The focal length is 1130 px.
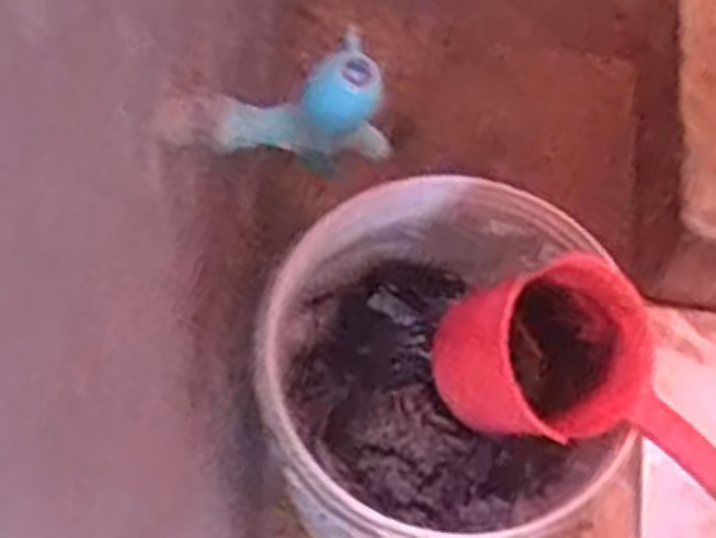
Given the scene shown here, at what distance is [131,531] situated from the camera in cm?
59.9

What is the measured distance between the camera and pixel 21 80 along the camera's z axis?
394mm

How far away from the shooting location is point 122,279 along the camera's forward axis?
571 millimetres

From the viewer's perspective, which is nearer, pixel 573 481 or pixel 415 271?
pixel 573 481

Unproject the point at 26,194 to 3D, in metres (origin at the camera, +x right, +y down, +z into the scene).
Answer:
(-0.121, -0.027, 0.408)

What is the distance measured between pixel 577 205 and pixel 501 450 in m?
0.526

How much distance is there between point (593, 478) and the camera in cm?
89.8

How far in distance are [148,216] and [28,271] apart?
19.9 cm

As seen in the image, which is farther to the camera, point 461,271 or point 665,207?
point 665,207

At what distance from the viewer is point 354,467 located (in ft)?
2.924

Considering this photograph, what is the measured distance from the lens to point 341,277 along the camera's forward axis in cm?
100.9

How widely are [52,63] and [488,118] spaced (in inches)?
37.47

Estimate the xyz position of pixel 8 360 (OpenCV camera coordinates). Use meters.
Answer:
(-0.125, 0.033, 0.399)

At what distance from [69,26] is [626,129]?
37.30 inches

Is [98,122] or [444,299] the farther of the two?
[444,299]

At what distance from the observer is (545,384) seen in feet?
3.160

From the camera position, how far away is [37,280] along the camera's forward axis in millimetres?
436

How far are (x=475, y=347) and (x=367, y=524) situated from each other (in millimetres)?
160

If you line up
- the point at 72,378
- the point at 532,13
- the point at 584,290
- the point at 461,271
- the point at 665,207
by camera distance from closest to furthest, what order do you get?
the point at 72,378 < the point at 584,290 < the point at 461,271 < the point at 665,207 < the point at 532,13

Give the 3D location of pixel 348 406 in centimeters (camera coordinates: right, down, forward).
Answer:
(-0.8, 11.0, 91.4)

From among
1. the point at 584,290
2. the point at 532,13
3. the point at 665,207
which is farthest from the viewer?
the point at 532,13

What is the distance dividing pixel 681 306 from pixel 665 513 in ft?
0.792

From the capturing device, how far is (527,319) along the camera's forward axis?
94.1 centimetres
